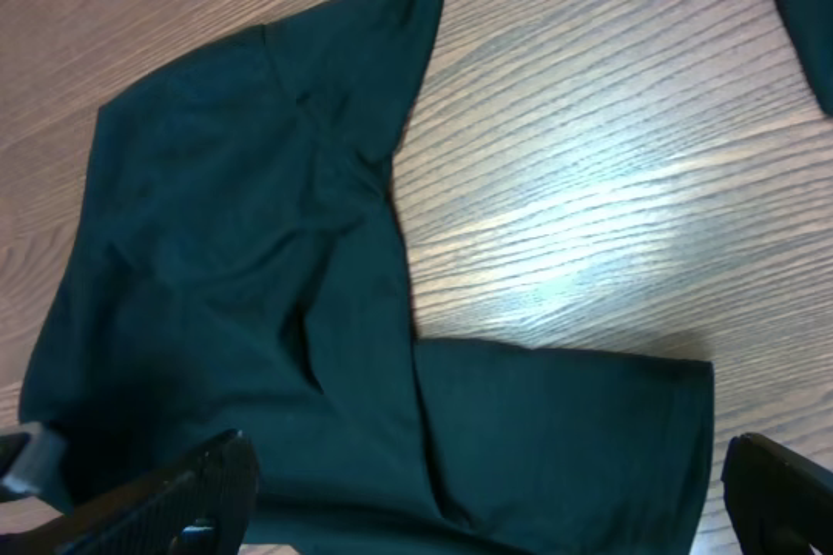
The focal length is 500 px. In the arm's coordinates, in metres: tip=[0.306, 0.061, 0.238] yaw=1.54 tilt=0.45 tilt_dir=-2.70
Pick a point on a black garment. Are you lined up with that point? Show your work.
Black garment: at (448, 446)
Where the gripper would land: (572, 317)
Gap right in the picture ≈ -0.086 m
Gap up in the picture ≈ -0.095 m
Picture right, in the arm's axes = (cos(yaw), sin(yaw)) = (cos(1.54), sin(1.54)) = (0.031, 1.000)
Picture up, in the arm's axes = (-sin(yaw), cos(yaw)) = (-1.000, 0.031)
Move = gap right × picture right + gap up × picture up = -0.086 × (0.031, 1.000) + (-0.095) × (-1.000, 0.031) = (0.092, -0.089) m
New position = tip + move = (0.306, 0.061) + (0.092, -0.089) = (0.398, -0.028) m
Distance to move = √(0.092² + (-0.089)²) = 0.128 m
Lined up (within 0.02 m)? 0.128 ≥ 0.02, so no
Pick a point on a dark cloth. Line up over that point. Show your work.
Dark cloth: at (818, 59)
Where the gripper would land: (572, 317)
Gap right in the picture ≈ 0.143 m
Gap up in the picture ≈ 0.157 m
Picture right, in the arm's axes = (cos(yaw), sin(yaw)) = (cos(1.54), sin(1.54)) = (0.031, 1.000)
Picture up, in the arm's axes = (-sin(yaw), cos(yaw)) = (-1.000, 0.031)
Move = gap right × picture right + gap up × picture up = 0.143 × (0.031, 1.000) + 0.157 × (-1.000, 0.031) = (-0.153, 0.148) m
New position = tip + move = (0.306, 0.061) + (-0.153, 0.148) = (0.153, 0.209) m
Distance to move = √((-0.153)² + 0.148²) = 0.213 m
Lined up to begin with (within 0.02 m)? 0.213 ≥ 0.02, so no
